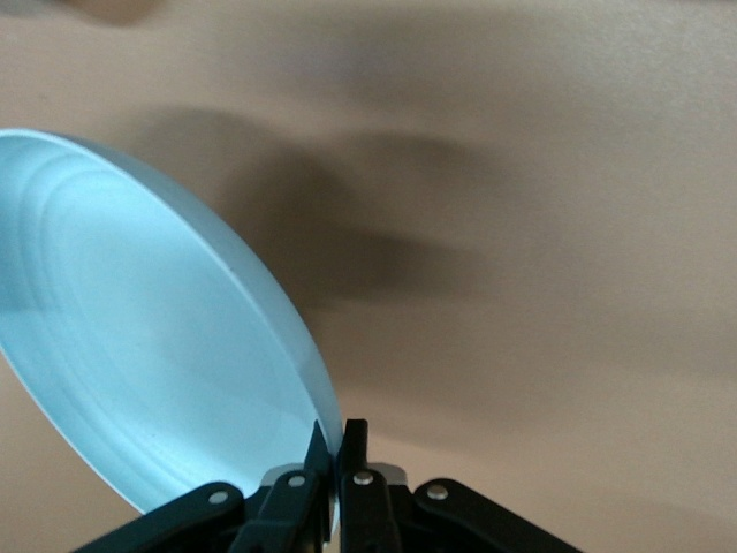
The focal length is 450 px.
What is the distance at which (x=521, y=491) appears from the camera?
29.8 centimetres

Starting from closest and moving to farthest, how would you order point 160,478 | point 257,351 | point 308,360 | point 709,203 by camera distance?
1. point 308,360
2. point 257,351
3. point 709,203
4. point 160,478

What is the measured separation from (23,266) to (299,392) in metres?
0.122

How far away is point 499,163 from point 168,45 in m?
0.175

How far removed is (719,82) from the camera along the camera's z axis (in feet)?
0.563

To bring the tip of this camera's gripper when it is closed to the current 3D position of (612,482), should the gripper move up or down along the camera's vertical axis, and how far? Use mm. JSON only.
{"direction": "down", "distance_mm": 67}

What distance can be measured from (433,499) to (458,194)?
0.491 ft

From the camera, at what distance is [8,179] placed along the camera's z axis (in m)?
0.148

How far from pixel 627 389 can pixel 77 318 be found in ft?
0.900

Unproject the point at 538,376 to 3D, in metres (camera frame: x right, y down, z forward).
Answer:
(0.095, 0.056, 0.253)

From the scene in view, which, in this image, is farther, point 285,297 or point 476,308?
point 476,308

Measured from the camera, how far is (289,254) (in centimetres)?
26.0

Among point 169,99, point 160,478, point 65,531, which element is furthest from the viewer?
point 65,531

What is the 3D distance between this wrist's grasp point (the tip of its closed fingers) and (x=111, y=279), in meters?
0.107

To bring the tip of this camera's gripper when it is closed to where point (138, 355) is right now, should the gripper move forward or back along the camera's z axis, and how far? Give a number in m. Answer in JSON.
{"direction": "forward", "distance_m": 0.024}

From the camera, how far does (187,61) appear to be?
0.224 metres

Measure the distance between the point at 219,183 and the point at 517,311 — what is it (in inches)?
7.06

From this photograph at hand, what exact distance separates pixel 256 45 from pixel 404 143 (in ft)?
0.279

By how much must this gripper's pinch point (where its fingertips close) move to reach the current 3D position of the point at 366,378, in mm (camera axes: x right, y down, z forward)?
(8, 5, 123)

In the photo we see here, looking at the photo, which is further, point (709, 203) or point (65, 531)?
point (65, 531)

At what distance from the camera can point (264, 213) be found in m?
0.252

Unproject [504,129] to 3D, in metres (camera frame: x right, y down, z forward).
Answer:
(0.060, -0.067, 0.200)

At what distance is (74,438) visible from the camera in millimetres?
210

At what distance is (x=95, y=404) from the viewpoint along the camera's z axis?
0.207 m

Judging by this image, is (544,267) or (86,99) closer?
(544,267)

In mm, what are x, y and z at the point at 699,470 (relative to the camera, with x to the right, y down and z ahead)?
(189, 111, 254)

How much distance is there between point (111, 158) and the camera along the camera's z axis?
4.83 inches
